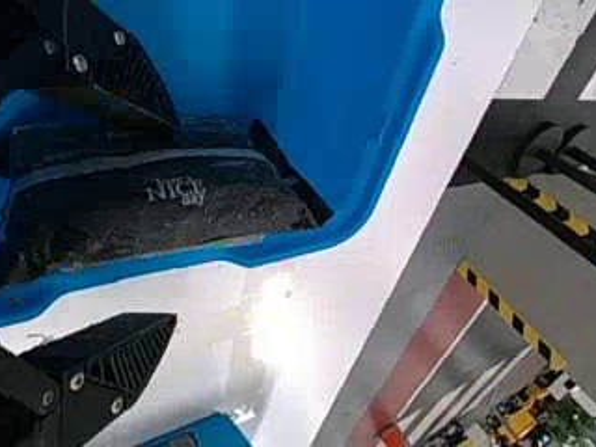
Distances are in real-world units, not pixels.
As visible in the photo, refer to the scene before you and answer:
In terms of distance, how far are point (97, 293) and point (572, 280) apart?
231.3cm

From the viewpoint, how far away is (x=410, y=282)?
95.61 inches

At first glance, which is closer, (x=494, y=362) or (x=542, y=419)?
(x=494, y=362)

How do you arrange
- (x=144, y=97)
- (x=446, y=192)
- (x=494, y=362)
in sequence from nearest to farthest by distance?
(x=144, y=97) < (x=446, y=192) < (x=494, y=362)

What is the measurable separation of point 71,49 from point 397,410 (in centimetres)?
503.7

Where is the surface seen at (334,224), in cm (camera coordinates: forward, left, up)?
(22.7, -2.1, 0.0)

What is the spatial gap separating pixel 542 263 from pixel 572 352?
480 millimetres

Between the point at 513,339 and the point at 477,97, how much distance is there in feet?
19.044

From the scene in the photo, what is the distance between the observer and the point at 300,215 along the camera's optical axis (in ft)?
0.617

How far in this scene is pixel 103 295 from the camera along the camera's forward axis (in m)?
0.278

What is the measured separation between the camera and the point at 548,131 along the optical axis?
199.5cm

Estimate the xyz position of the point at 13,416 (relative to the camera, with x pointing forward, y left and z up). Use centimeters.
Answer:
(12.1, 8.3, -5.7)

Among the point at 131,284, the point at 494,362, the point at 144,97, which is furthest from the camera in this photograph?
the point at 494,362

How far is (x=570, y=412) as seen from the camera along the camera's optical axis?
28.820 ft

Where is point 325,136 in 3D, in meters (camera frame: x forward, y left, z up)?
(0.222, -0.015, 0.048)

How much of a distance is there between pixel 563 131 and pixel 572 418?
9502 mm

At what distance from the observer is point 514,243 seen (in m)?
2.223

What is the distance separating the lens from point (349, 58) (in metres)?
0.198

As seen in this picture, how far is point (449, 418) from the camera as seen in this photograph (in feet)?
22.484

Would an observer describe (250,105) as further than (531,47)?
No

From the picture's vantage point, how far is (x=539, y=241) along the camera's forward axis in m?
2.108

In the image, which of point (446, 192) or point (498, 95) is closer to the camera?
point (498, 95)

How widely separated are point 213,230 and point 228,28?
10.7cm
